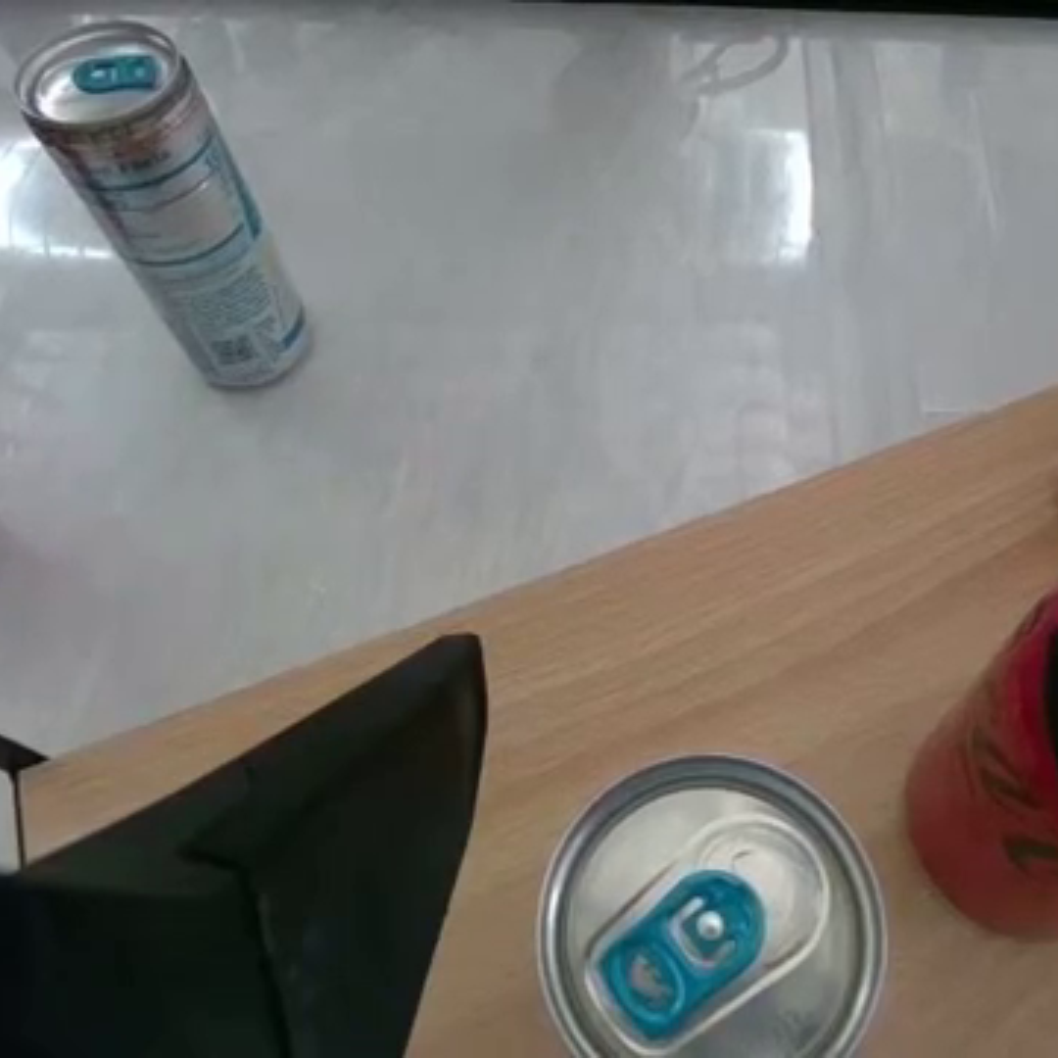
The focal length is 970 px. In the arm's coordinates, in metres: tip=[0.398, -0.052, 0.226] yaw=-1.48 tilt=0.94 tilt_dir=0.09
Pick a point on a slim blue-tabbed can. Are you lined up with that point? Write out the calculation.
Slim blue-tabbed can: at (709, 912)
Going straight down, the gripper lands at: (740, 809)
Error right in the picture ≈ -0.005 m
Error up in the picture ≈ -0.015 m
Picture right, in the arm's axes = (cos(yaw), sin(yaw)) = (cos(-1.48), sin(-1.48)) = (0.091, -0.996)
Picture up, in the arm's axes = (-sin(yaw), cos(yaw)) = (0.996, 0.091)
Move = error right × picture right + error up × picture up = -0.005 × (0.091, -0.996) + (-0.015) × (0.996, 0.091) = (-0.015, 0.004) m
New position = tip + move = (0.398, -0.052) + (-0.015, 0.004) = (0.383, -0.048) m
Length of the move = √((-0.015)² + 0.004²) = 0.016 m
Lined up (within 0.02 m)? 0.016 < 0.02, so yes
